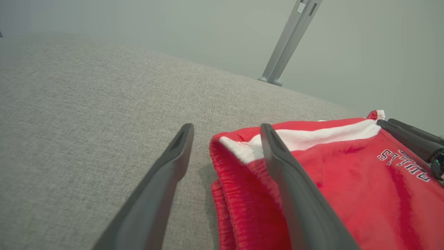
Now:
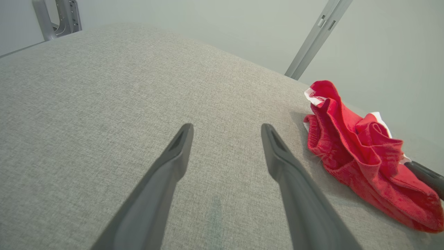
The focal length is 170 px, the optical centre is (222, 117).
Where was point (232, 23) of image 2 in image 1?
[192, 16]
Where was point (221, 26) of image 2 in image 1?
[179, 21]
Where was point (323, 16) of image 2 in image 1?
[301, 1]
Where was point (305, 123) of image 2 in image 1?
hidden
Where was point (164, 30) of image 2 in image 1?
[78, 39]
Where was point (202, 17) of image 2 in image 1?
[153, 13]
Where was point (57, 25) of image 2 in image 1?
out of view
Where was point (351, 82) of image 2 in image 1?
[339, 74]
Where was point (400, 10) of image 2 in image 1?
out of view
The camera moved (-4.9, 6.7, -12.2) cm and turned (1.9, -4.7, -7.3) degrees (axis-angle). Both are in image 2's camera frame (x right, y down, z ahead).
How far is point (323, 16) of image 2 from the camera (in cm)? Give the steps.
In image 1: (301, 1)
Lens distortion: small
With the camera's turn undone = (301, 1) rotated by (-1.9, 4.7, 7.3) degrees = (331, 16)
Shift in x = 331 - 323 = 8 px, too small to triangulate
Depth ≈ 59.0 cm
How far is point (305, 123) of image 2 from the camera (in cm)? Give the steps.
In image 1: hidden, so can't triangulate
Depth ≈ 26.0 cm
